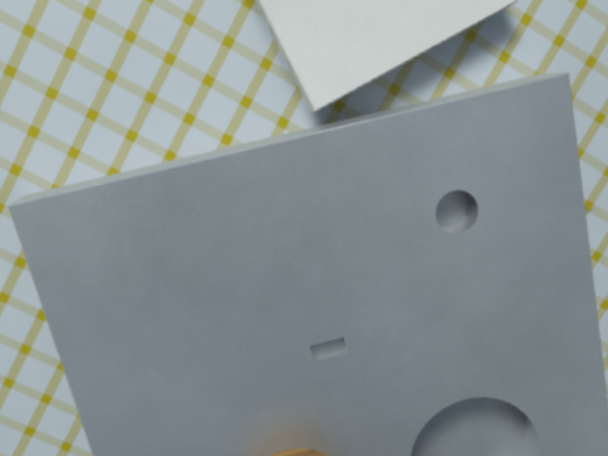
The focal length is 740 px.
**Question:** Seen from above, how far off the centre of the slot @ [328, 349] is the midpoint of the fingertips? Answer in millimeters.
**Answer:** around 27 mm

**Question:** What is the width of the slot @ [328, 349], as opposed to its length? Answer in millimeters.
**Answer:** around 5 mm

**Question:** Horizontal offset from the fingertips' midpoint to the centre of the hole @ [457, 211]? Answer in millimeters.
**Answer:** around 58 mm

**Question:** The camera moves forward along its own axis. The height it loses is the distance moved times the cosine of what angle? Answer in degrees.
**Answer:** around 12 deg

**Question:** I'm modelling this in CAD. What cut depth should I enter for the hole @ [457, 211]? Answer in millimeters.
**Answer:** around 10 mm

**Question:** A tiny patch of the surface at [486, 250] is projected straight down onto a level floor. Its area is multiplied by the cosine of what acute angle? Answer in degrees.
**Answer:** around 0 deg

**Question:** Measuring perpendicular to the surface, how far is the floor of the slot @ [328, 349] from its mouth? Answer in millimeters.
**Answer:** around 4 mm

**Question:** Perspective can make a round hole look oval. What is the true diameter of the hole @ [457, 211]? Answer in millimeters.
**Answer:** around 12 mm

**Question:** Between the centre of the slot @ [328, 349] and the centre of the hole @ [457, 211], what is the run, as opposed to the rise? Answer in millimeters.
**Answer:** around 54 mm

